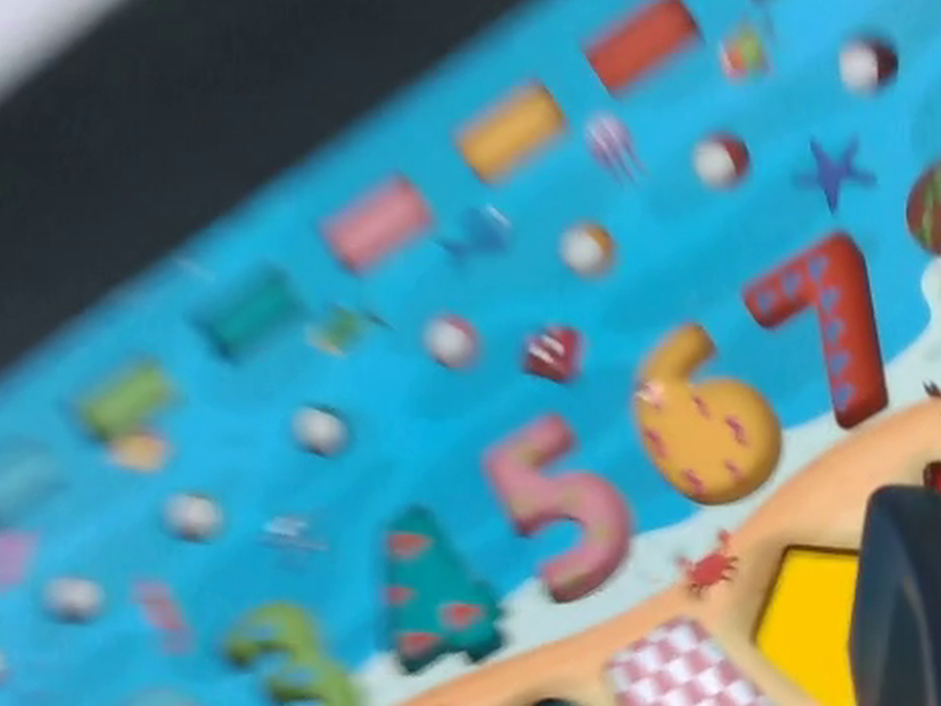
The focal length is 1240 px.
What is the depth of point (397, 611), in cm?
30.3
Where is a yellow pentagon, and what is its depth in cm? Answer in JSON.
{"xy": [811, 615], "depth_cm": 28.3}
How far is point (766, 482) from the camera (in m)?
0.286
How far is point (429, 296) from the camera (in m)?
0.309
